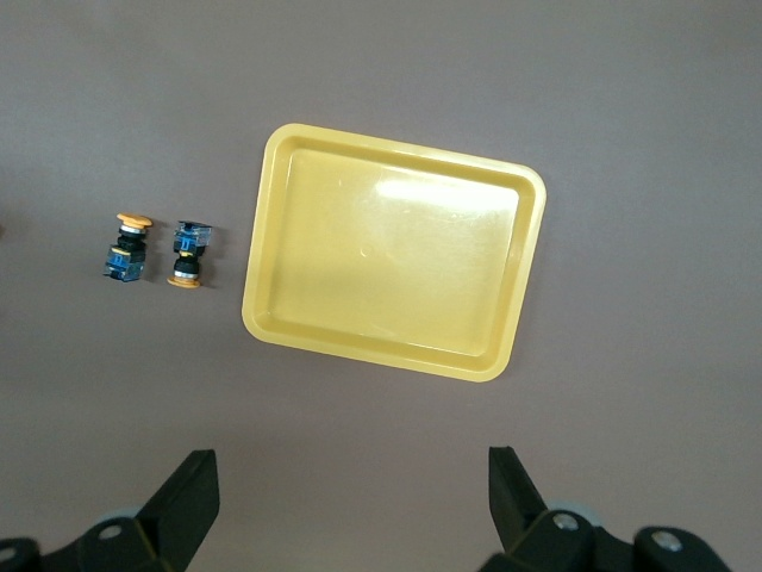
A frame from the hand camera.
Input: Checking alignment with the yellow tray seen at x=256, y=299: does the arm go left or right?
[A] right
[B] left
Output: [B] left
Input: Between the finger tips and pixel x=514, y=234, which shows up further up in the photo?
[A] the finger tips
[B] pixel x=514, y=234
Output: [B] pixel x=514, y=234
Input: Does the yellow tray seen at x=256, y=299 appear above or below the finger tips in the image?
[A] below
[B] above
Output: [B] above
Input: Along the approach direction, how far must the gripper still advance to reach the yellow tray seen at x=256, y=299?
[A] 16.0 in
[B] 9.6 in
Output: [A] 16.0 in
